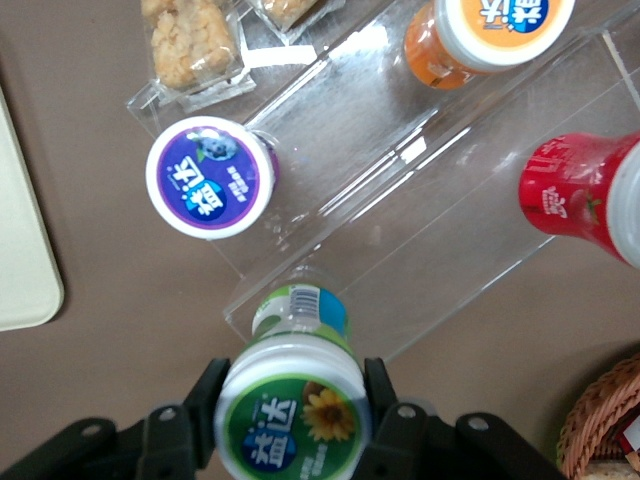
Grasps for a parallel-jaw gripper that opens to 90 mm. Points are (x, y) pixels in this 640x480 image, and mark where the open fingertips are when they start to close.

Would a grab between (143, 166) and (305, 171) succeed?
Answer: Yes

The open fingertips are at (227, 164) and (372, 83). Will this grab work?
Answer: No

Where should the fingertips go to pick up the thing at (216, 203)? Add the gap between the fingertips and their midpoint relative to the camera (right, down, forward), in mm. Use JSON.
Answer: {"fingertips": [[202, 99], [245, 245]], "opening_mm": 76, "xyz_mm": [-51, -33, 196]}

